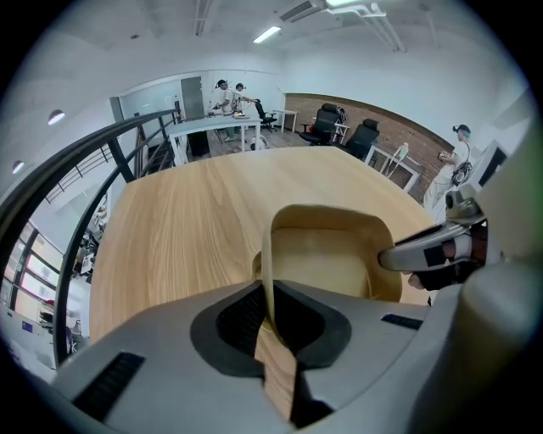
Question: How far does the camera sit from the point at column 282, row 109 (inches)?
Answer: Around 153.1 inches.

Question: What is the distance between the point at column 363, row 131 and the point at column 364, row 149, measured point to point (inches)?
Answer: About 17.1 inches apart.

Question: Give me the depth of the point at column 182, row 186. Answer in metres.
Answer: Maybe 0.347 metres.

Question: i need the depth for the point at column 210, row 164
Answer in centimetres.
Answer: The depth is 45.2 centimetres.

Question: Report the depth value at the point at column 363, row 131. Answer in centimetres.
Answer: I'd estimate 167.2 centimetres.

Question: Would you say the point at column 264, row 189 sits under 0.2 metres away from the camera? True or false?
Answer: False.

